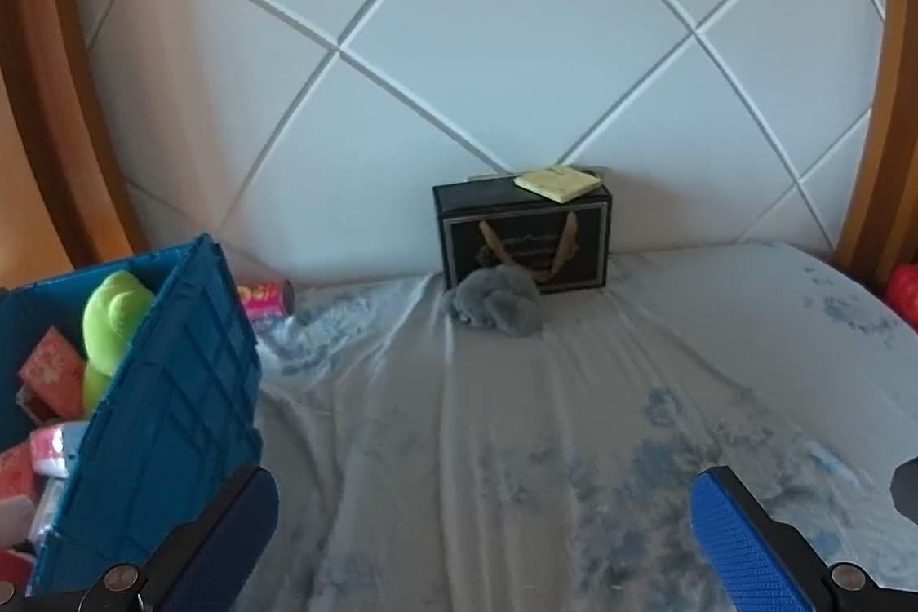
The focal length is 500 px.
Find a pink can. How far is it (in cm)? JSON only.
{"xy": [268, 300], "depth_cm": 82.8}
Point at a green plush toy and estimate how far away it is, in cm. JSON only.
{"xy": [115, 327], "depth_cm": 41.0}
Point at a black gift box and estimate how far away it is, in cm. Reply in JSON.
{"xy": [524, 238], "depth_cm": 79.1}
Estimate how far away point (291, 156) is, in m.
0.785
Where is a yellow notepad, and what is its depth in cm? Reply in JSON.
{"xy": [559, 181], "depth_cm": 78.6}
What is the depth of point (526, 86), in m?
0.762
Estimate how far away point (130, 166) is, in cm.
72.7
